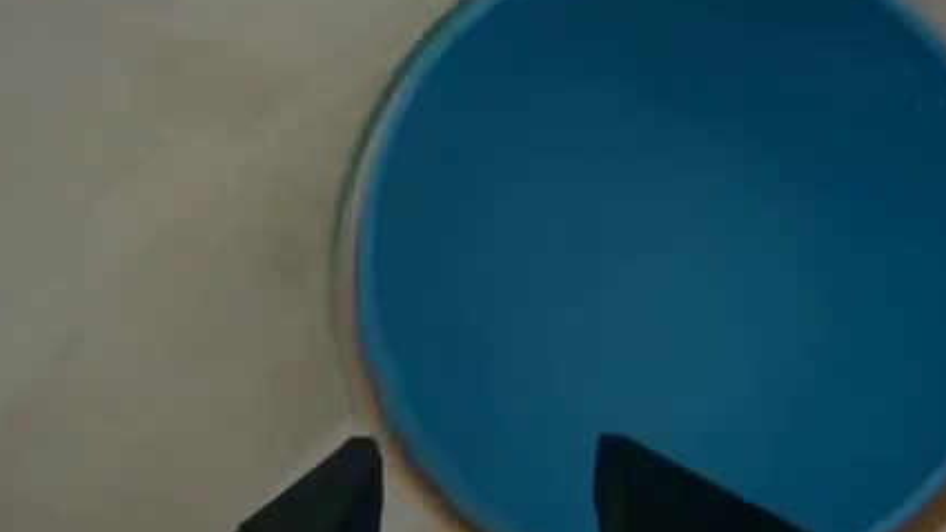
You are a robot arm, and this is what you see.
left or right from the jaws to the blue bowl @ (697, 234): Right
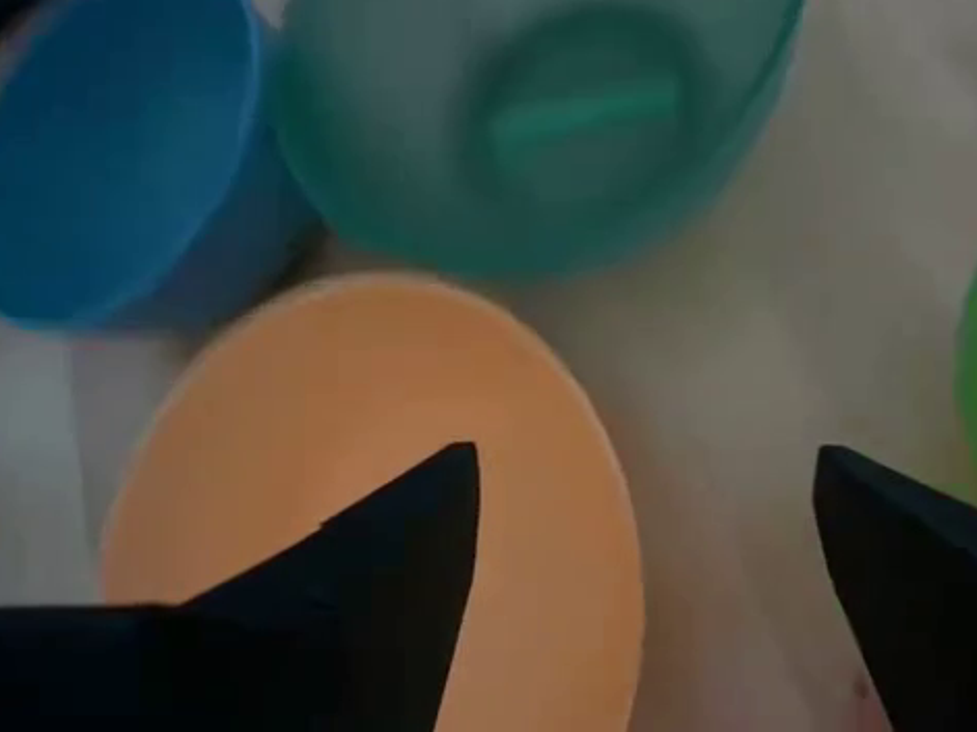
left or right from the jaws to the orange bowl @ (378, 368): Left
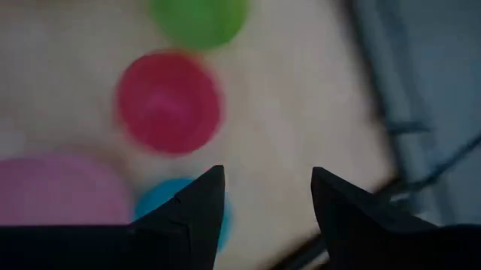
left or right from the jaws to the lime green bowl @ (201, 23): Left
